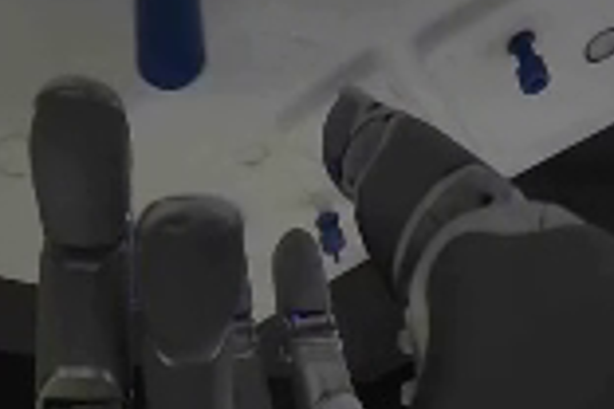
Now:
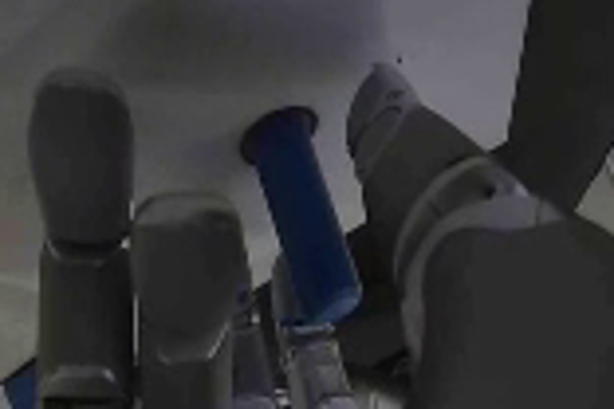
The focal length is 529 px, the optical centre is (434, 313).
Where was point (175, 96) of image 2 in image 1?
[568, 12]
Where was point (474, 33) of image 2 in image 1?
out of view
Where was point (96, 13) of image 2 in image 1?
out of view
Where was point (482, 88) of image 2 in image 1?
out of view
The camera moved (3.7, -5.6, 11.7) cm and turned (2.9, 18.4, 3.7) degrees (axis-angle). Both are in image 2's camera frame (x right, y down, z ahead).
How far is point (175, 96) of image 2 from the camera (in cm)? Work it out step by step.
Same point in image 1: (568, 12)
Lens distortion: too large to triangulate
Depth ≈ 10.2 cm
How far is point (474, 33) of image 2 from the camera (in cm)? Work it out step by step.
Same point in image 1: out of view, so can't triangulate
Depth ≈ 15.1 cm
